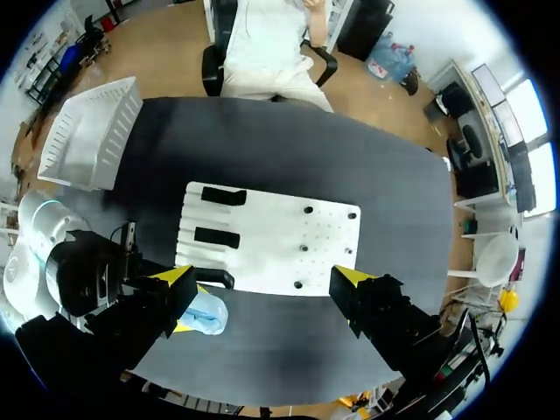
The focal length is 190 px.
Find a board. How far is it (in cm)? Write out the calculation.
Position in the image: (280, 237)
Opposite edges: (259, 292), (274, 193)
Apparent size = sqrt((274 - 259)^2 + (292 - 193)^2) = 100 px
Actual size ≈ 15.8 cm
Distance from the camera = focal length * actual size / apparent size = 190 * 15.8 / 100 = 30.0 cm
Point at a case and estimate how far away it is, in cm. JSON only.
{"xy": [207, 316], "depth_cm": 12.6}
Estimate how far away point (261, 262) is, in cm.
27.4
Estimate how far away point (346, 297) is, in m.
0.083
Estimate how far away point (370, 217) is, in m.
0.306
